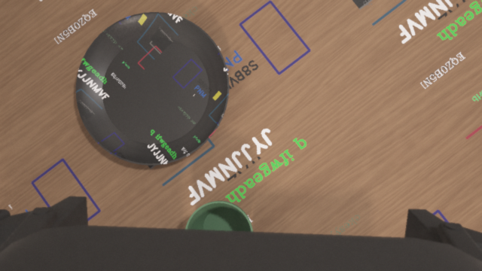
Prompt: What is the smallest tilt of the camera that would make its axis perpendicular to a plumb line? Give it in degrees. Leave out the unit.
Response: 85

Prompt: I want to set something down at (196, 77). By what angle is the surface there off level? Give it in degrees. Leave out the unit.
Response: 0

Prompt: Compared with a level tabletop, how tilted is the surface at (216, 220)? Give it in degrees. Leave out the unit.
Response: 0

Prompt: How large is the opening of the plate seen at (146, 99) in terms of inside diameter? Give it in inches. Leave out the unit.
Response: 6.4

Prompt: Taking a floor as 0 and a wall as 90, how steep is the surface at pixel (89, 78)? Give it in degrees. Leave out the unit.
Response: 34

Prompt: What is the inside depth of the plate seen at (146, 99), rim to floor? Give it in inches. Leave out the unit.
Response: 0.6

